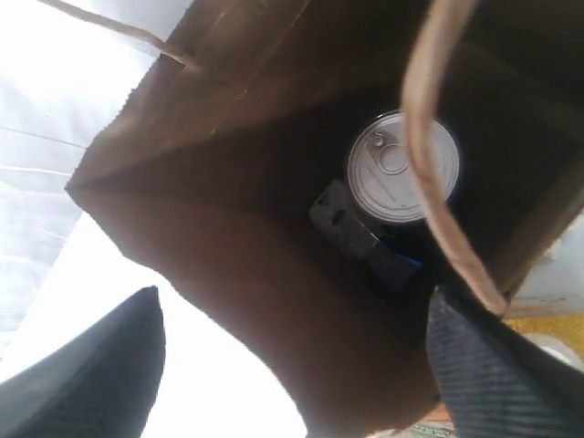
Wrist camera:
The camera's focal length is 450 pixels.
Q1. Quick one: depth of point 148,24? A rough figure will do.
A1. I'd say 591 mm.

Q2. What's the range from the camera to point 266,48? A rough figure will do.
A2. Looks like 228 mm.

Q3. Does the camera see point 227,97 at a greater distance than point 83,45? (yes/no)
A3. No

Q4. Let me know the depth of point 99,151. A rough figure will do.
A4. Looks like 189 mm.

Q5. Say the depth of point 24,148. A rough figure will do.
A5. It's 603 mm away.

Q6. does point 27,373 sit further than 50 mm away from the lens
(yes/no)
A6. Yes

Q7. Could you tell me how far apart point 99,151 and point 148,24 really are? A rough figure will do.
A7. About 465 mm, straight-line.

